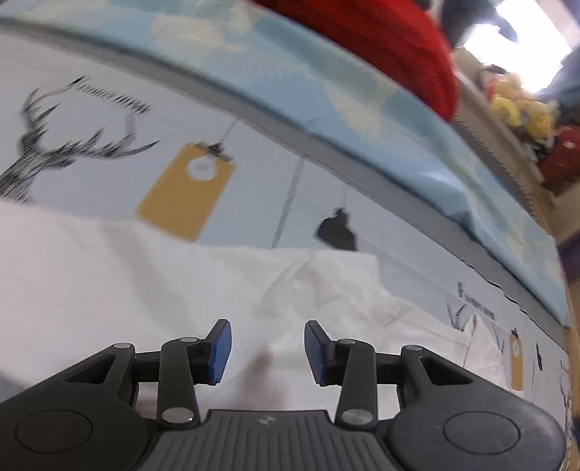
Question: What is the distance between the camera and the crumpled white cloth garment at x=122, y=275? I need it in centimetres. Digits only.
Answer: 20.9

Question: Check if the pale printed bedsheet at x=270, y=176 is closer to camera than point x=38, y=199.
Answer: No

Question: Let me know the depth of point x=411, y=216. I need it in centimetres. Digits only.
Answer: 44.9

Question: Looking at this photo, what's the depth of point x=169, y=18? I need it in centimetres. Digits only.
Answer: 38.0

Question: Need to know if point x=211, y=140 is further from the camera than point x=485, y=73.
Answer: No

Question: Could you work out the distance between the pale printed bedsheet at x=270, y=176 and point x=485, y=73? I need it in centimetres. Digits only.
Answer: 174.4

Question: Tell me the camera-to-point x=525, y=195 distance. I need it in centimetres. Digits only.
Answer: 109.2

